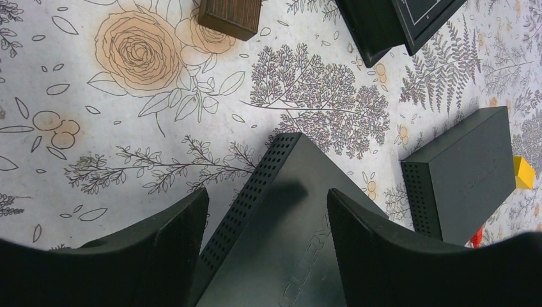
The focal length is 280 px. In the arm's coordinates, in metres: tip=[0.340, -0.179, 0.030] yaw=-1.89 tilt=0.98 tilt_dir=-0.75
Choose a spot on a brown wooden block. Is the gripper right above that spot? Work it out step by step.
Brown wooden block: pixel (230, 16)
Going straight down, the gripper lands at: (268, 190)
Offset right in the picture ≈ -0.020 m
Offset up in the picture ≈ 0.091 m
Picture right, in the arm's axes = (cos(yaw), sin(yaw)) = (cos(-1.89), sin(-1.89)) = (-0.314, -0.949)
Picture up, in the arm's axes = (-sin(yaw), cos(yaw)) = (0.949, -0.314)
Move = offset right × picture right + offset up × picture up = -0.020 × (-0.314, -0.949) + 0.091 × (0.949, -0.314) = (0.093, -0.010) m
Goal = tip + move = (0.340, -0.179) + (0.093, -0.010) = (0.433, -0.189) m
Distance to move = √(0.093² + (-0.010)²) = 0.094 m
Lined up (within 0.02 m)? 0.094 ≥ 0.02, so no
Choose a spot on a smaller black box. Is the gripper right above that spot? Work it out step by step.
Smaller black box: pixel (457, 172)
Going straight down, the gripper lands at: (268, 190)
Offset right in the picture ≈ 0.193 m
Offset up in the picture ≈ 0.003 m
Picture right, in the arm's axes = (cos(yaw), sin(yaw)) = (cos(-1.89), sin(-1.89)) = (-0.314, -0.949)
Picture up, in the arm's axes = (-sin(yaw), cos(yaw)) = (0.949, -0.314)
Move = offset right × picture right + offset up × picture up = 0.193 × (-0.314, -0.949) + 0.003 × (0.949, -0.314) = (-0.058, -0.184) m
Goal = tip + move = (0.340, -0.179) + (-0.058, -0.184) = (0.282, -0.363) m
Distance to move = √((-0.058)² + (-0.184)²) = 0.193 m
Lined up (within 0.02 m)? 0.193 ≥ 0.02, so no
